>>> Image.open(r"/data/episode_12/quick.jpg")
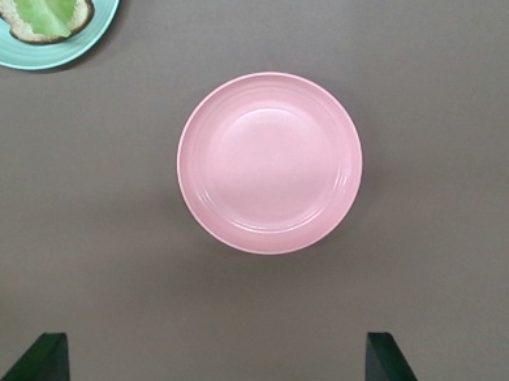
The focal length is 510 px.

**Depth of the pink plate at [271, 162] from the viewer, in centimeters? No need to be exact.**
56 centimetres.

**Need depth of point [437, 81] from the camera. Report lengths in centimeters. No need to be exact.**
55 centimetres.

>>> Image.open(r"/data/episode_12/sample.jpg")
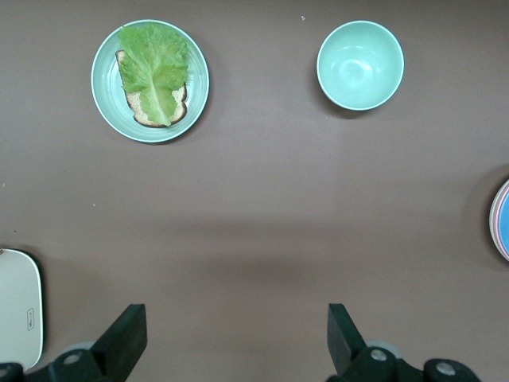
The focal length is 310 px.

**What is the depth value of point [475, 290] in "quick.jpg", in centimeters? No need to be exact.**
60 centimetres.

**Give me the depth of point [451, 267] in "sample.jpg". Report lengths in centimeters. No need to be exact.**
56 centimetres.

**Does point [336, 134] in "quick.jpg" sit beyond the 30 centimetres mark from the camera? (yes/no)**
Yes.

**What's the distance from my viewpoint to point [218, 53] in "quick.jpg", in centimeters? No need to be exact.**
54 centimetres.

